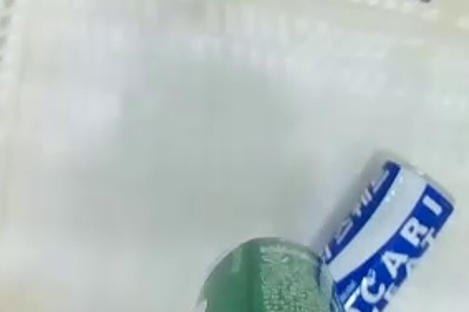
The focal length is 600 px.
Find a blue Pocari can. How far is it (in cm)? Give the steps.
Location: (390, 244)
Endpoints: (342, 224), (410, 271)
Apparent size = √((410 − 342)² + (271 − 224)²) = 83 px
True size ≈ 5.3 cm
Distance = focal length × true size / apparent size = 600 × 5.3 / 83 = 38.3 cm
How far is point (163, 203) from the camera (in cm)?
36.9
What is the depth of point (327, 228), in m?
0.389
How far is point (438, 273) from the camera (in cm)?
40.5
